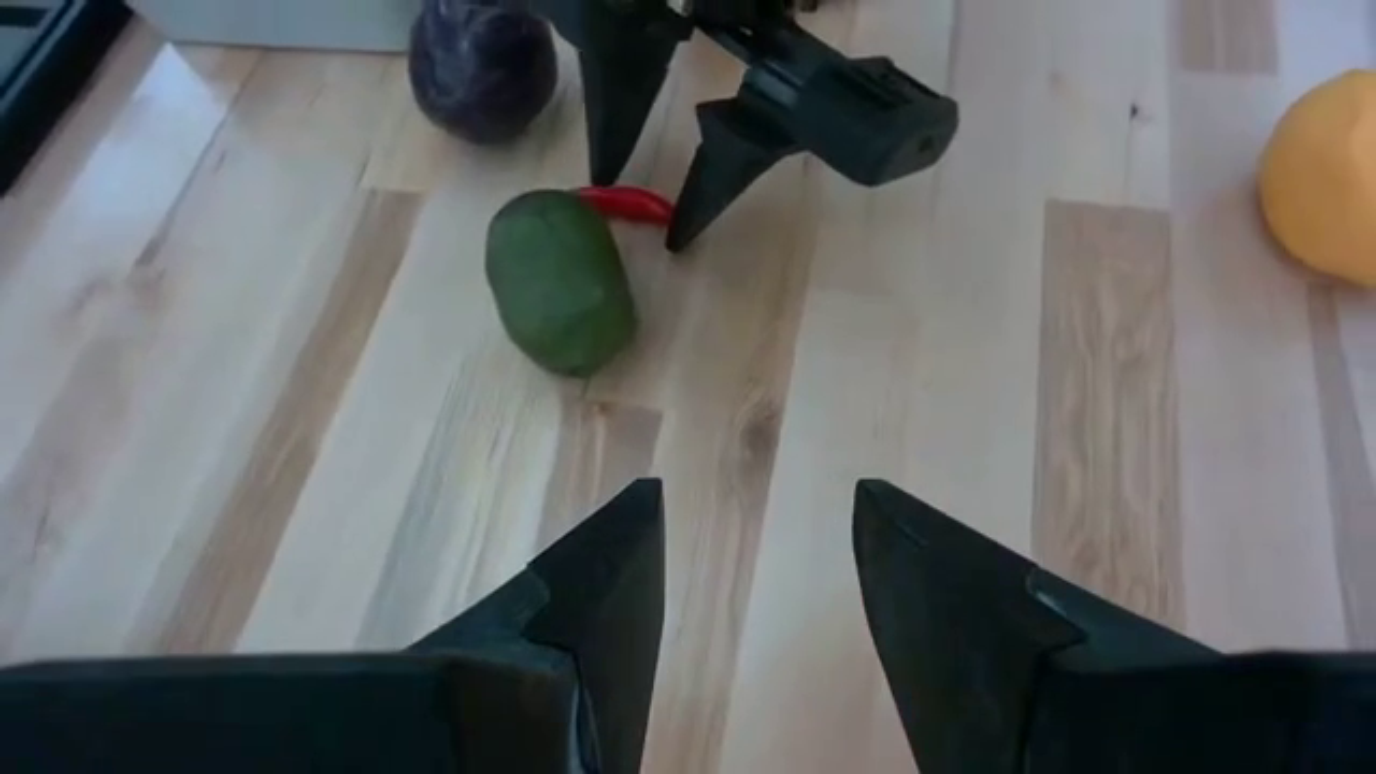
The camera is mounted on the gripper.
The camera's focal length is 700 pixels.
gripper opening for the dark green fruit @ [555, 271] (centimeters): 4.6
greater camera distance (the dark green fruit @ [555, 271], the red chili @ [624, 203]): red chili
